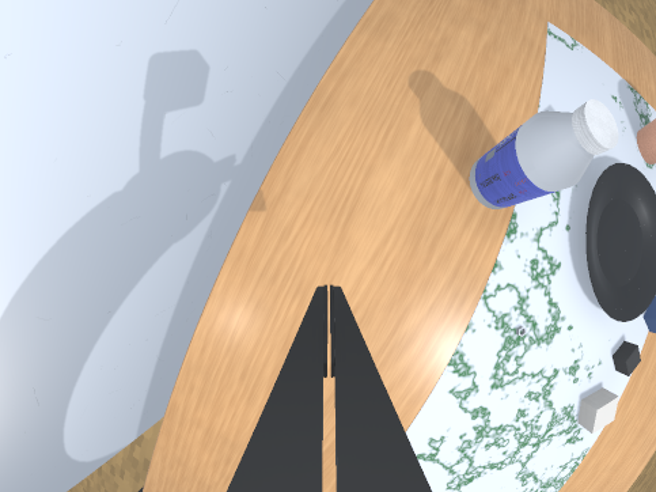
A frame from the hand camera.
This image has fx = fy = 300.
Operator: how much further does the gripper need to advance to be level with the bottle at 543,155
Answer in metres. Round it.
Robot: 0.07 metres
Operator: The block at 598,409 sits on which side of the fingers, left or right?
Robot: Right
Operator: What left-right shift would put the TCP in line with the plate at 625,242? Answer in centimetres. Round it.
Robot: 37 centimetres to the right
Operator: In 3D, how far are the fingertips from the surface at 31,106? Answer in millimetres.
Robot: 208 millimetres
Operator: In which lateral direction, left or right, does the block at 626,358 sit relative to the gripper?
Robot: Right
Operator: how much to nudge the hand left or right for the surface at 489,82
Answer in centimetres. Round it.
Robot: 18 centimetres to the right
